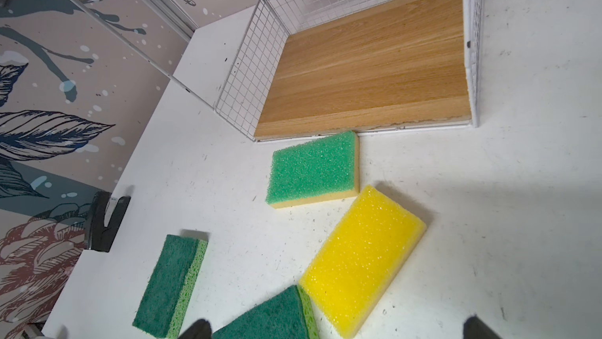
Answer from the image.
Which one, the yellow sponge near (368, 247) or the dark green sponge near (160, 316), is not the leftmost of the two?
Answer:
the yellow sponge
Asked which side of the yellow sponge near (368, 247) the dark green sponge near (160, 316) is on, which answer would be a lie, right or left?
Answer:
right
